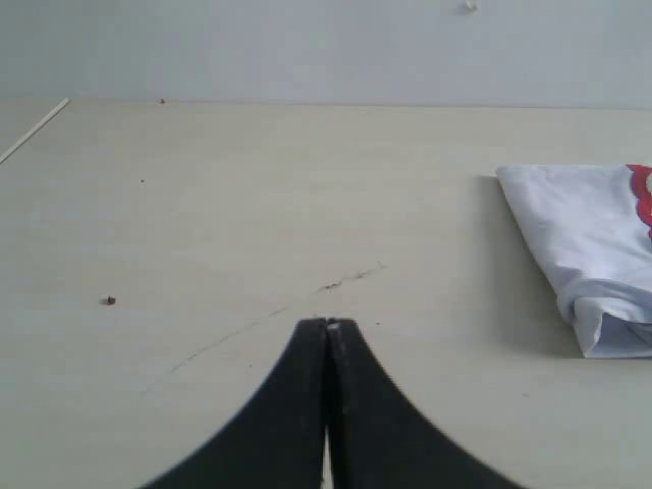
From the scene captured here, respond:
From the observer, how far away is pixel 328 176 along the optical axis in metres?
0.52

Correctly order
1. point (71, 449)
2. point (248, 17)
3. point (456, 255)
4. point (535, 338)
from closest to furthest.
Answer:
point (71, 449) → point (535, 338) → point (456, 255) → point (248, 17)

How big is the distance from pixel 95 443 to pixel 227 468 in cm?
26.7

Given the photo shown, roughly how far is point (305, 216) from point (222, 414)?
0.21 meters

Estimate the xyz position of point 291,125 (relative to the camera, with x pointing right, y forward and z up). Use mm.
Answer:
(-40, 625, 120)

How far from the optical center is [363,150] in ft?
1.88

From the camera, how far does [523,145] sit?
582 millimetres

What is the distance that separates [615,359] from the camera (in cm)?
33.2

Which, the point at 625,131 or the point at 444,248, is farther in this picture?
the point at 625,131

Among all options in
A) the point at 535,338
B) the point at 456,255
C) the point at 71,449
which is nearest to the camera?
the point at 71,449

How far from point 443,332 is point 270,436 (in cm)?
29.7

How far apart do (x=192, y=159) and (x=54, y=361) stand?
0.27 m

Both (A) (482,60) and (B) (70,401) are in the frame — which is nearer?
(B) (70,401)

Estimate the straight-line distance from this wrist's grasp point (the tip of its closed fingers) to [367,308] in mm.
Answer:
252

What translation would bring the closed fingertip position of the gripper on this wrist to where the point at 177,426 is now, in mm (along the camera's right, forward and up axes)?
(-86, 172, -86)

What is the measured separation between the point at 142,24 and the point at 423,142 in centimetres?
37.0

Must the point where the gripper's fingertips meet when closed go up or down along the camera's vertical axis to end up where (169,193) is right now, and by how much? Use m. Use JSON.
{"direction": "up", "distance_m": 0.060}

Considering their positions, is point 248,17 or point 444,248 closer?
point 444,248

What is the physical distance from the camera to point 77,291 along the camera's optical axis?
0.38 m

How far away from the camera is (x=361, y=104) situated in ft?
2.22

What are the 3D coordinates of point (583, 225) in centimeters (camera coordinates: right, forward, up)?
(20.8, 40.7, -0.3)

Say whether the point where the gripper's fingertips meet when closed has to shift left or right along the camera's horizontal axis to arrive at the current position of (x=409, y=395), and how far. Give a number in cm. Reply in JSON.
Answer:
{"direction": "right", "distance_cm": 5.0}

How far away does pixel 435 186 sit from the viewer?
0.51m

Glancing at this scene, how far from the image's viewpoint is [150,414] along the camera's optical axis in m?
0.30

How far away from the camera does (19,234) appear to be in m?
0.44

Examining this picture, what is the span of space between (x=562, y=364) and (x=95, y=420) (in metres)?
0.29

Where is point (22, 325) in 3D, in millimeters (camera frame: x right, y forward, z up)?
(-210, 354, -72)
